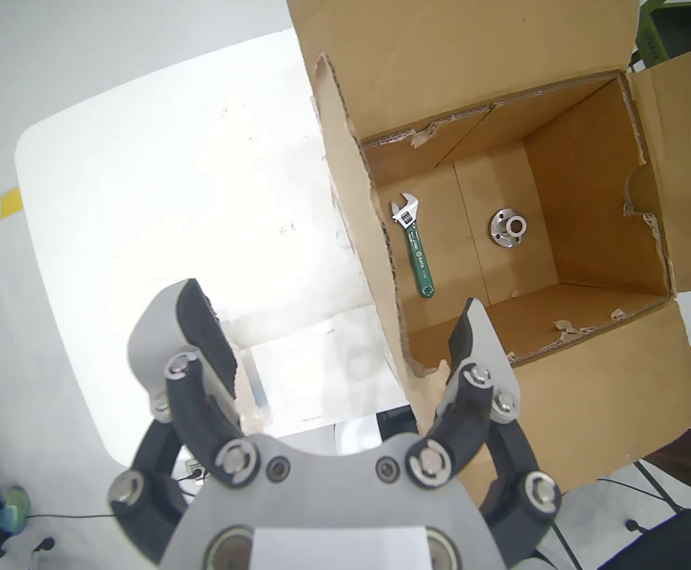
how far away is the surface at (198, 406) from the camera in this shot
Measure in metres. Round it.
0.07 metres.
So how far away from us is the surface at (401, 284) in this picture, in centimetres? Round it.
39 centimetres.
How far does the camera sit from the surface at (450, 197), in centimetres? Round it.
38 centimetres.
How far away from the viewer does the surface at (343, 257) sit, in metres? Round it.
0.39 metres.
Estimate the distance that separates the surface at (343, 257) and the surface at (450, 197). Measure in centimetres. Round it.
18 centimetres.
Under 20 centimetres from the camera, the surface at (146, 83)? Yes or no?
No.
